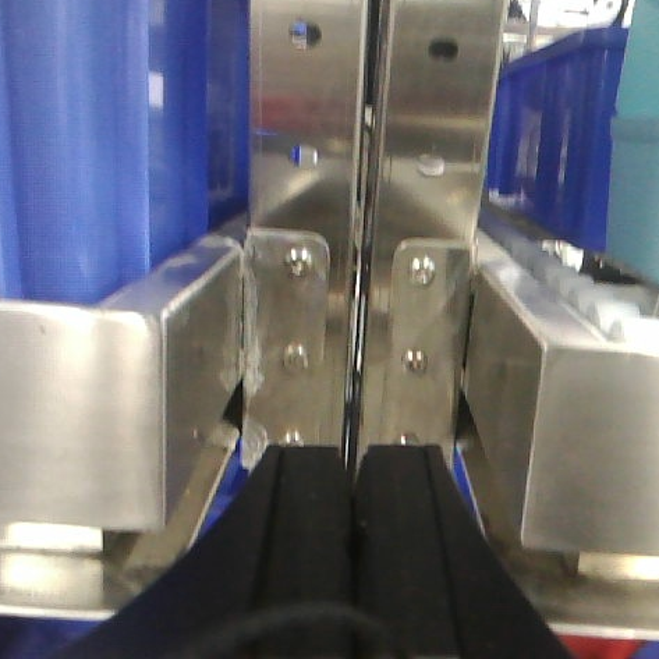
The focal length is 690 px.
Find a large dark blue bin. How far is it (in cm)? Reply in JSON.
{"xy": [556, 98], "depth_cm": 61.4}
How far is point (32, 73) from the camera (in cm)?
21.3
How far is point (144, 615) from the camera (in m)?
0.069
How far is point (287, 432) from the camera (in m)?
0.345
